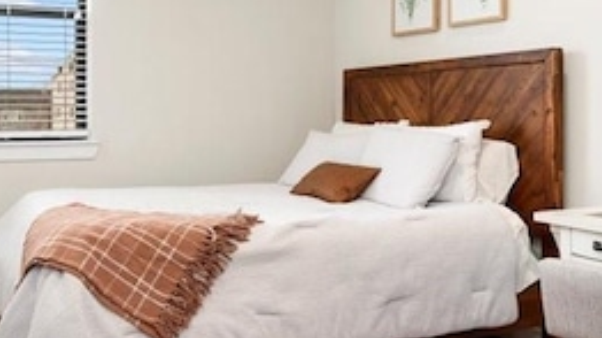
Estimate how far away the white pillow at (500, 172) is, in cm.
350.0
